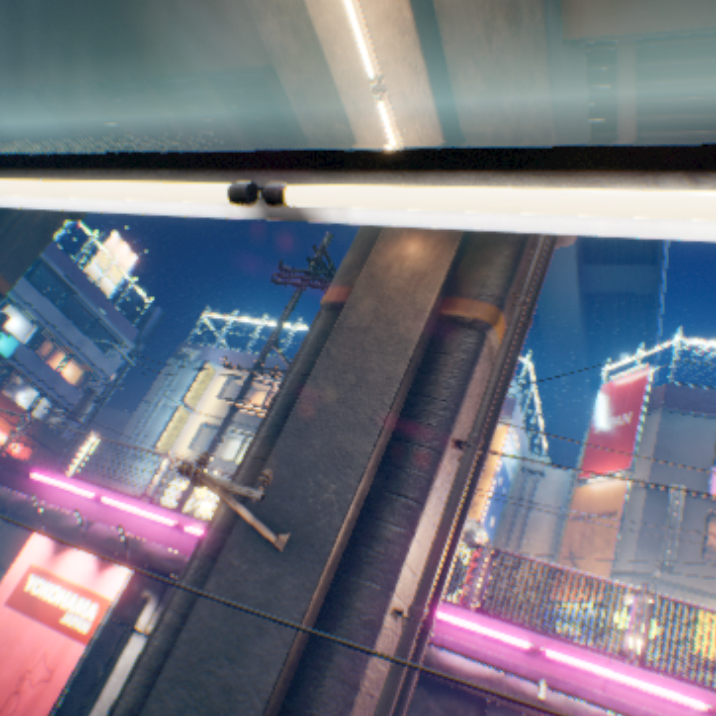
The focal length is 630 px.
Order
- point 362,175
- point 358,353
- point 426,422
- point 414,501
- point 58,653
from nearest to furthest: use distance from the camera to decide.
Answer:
point 362,175, point 414,501, point 426,422, point 358,353, point 58,653

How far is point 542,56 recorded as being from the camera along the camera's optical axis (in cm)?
847

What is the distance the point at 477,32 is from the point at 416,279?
12.0 ft

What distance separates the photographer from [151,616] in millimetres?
11339

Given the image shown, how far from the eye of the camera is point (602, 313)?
40566 mm

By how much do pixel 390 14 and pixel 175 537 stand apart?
9.99 meters

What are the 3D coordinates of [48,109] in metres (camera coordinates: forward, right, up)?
(17.96, -8.68, 6.96)

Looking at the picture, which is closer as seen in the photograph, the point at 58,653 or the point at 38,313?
the point at 58,653

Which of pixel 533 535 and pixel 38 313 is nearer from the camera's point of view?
pixel 533 535

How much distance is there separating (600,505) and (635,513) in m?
1.52

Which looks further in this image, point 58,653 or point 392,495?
point 58,653

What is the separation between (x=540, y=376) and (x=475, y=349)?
40.9 metres

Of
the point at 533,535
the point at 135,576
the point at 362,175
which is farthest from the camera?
the point at 533,535

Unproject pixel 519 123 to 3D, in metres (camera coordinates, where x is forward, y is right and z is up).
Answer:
(9.44, 2.41, 3.48)

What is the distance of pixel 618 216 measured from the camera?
184 centimetres

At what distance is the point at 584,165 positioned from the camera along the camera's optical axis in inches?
78.5

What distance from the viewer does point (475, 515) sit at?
966 inches

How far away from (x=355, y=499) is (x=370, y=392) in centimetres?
165

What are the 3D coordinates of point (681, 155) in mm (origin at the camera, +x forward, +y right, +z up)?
(1847, 946, 591)

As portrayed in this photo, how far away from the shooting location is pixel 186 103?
15.6 metres

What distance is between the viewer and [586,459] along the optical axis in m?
23.9

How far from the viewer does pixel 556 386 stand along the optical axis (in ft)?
152

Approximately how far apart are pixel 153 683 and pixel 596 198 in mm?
8558
